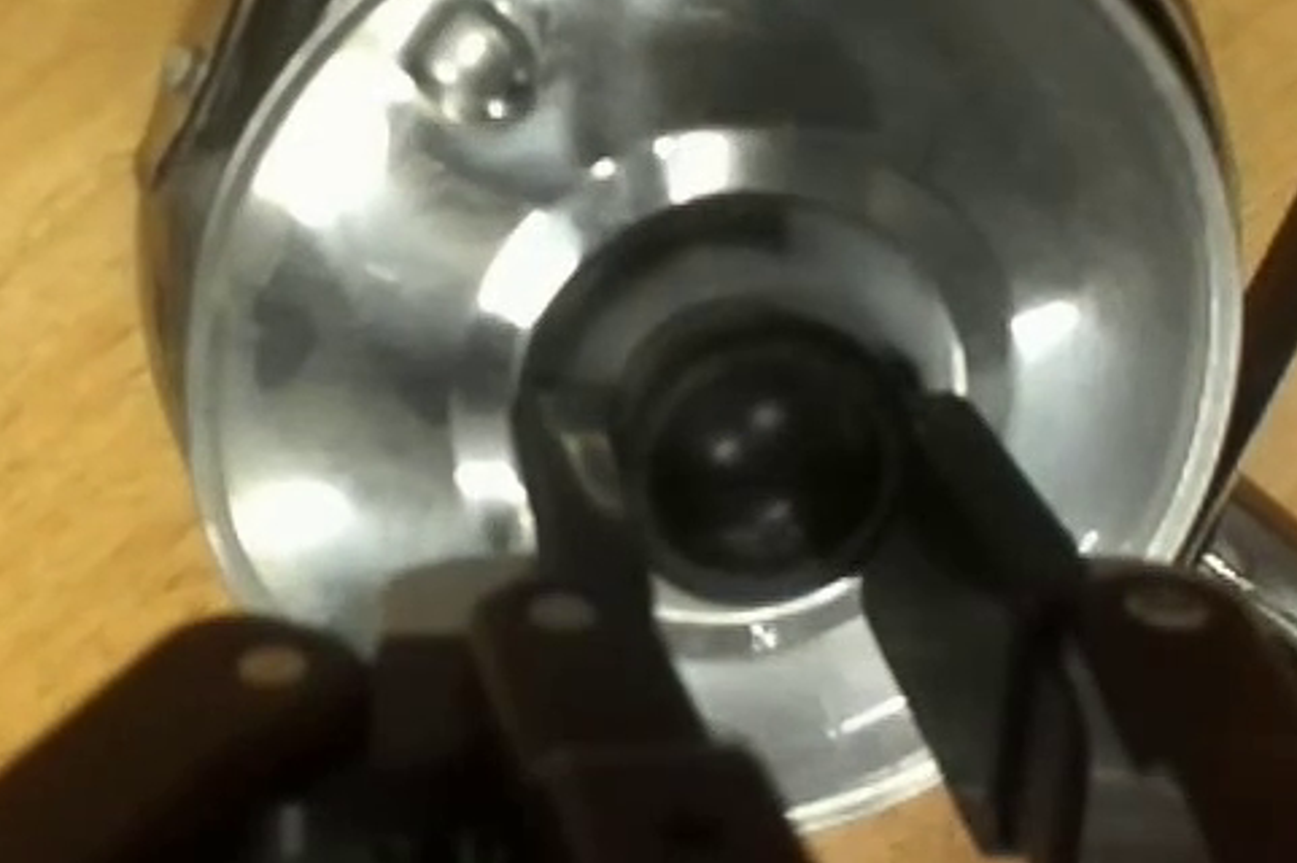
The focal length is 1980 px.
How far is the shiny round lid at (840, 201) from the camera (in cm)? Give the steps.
Physical size ≈ 9.1 cm
Edge pixels: (194, 262), (1222, 166)
Size in pixels = √((1222 − 194)² + (262 − 166)²) = 1032 px
Distance = focal length × physical size ÷ size in pixels = 1980 × 9.1 ÷ 1032 = 17.5 cm
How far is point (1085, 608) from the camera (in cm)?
13.1
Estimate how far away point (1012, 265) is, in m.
0.175
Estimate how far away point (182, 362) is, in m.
0.178
